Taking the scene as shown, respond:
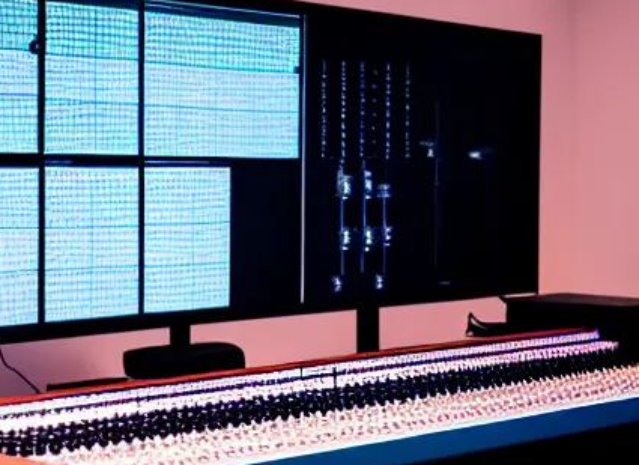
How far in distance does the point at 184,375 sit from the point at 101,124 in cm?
41

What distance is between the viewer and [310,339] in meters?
3.10

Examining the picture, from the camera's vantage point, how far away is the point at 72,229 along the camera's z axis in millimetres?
1823

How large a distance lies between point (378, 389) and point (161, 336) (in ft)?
3.77

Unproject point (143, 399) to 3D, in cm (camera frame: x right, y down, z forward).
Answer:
(-23, 22, 161)

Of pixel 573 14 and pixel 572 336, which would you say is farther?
pixel 573 14

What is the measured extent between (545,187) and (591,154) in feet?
0.79

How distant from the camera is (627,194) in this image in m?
3.92

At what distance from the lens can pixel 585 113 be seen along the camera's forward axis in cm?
395

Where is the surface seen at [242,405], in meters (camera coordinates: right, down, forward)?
(-0.10, 0.23, 1.60)

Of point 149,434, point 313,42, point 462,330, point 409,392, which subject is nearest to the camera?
point 149,434

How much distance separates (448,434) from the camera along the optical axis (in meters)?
1.51

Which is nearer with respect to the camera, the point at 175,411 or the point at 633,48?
the point at 175,411

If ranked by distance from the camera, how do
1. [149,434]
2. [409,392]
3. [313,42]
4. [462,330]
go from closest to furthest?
[149,434]
[409,392]
[313,42]
[462,330]

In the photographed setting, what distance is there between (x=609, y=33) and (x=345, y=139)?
197cm

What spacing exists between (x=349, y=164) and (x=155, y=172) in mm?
421

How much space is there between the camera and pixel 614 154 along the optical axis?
3922mm

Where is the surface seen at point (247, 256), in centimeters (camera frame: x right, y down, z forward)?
(-12, 4, 208)

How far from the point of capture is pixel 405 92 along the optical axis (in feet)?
7.56

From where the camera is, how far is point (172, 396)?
164 cm

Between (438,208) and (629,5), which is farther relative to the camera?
(629,5)

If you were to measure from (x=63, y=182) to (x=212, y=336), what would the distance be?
1.09 meters

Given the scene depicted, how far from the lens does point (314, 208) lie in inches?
85.5
